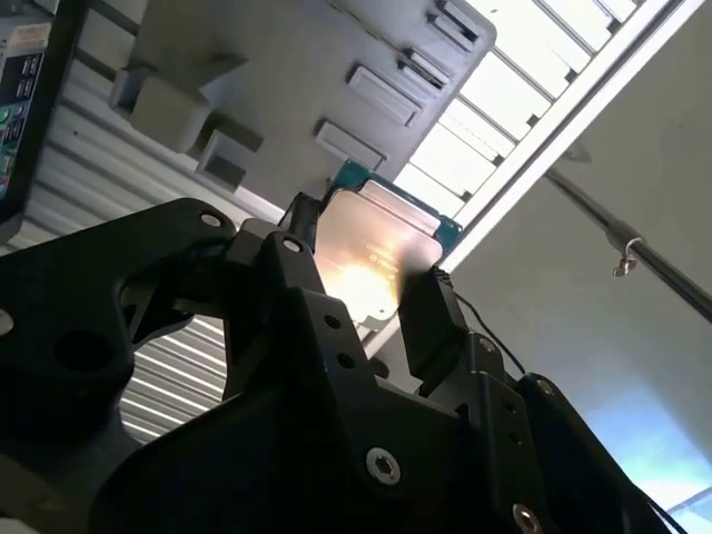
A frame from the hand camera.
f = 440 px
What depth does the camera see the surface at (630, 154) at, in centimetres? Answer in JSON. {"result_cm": 119.9}
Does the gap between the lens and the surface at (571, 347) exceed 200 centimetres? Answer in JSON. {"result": false}
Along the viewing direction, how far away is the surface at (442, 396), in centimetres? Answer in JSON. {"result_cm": 10.8}
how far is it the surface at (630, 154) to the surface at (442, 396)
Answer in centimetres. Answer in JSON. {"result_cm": 136.0}
